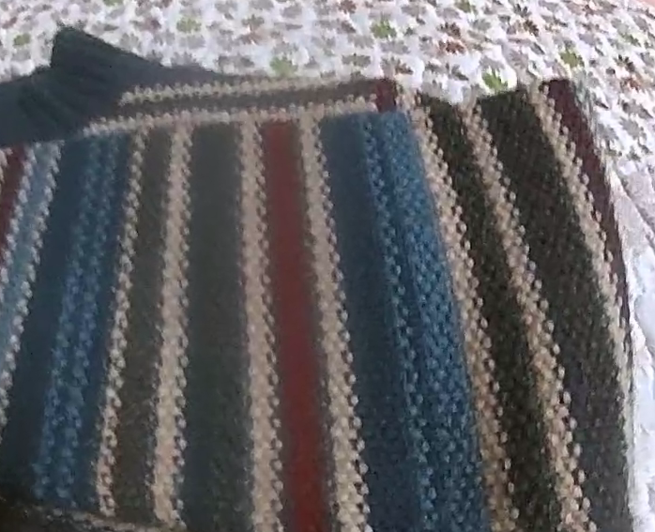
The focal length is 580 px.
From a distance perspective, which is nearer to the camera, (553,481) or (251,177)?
(553,481)

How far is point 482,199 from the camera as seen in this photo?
184mm

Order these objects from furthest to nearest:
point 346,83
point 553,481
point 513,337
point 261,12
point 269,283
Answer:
point 261,12 > point 346,83 > point 269,283 > point 513,337 > point 553,481

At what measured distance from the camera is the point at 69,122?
0.756 ft

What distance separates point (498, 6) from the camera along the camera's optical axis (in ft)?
0.97

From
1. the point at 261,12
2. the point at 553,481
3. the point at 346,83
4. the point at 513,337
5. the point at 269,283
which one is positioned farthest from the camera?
the point at 261,12

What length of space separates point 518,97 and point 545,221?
5.2cm

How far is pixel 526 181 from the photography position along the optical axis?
180 mm

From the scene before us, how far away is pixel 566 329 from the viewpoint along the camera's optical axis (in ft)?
0.50

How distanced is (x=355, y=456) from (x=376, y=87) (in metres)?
0.15

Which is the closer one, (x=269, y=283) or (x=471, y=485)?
(x=471, y=485)

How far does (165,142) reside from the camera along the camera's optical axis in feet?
0.69

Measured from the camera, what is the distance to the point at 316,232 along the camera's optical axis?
0.616ft

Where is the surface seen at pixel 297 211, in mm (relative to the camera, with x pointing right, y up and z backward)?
(-9, 18, -193)

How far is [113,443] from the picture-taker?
0.498ft

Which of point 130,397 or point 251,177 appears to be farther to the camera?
point 251,177

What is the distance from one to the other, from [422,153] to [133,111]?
0.12 metres

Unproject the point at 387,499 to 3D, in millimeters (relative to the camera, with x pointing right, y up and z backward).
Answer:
(18, -61, -145)

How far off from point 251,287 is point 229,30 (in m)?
0.17

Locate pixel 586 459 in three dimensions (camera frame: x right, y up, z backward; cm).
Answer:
(7.0, -4.4, -13.4)

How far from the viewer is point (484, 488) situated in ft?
0.46

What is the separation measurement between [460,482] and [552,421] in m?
0.03

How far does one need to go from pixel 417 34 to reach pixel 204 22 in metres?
0.11
